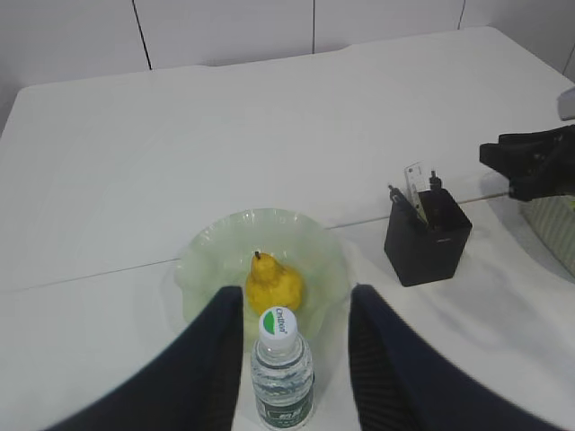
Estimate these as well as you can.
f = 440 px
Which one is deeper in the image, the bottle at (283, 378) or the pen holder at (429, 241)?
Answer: The pen holder
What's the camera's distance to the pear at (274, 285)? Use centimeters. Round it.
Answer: 52 centimeters
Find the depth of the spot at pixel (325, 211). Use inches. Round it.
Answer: 28 inches
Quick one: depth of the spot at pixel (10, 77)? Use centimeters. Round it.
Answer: 100 centimeters
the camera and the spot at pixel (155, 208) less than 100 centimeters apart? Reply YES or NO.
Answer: YES
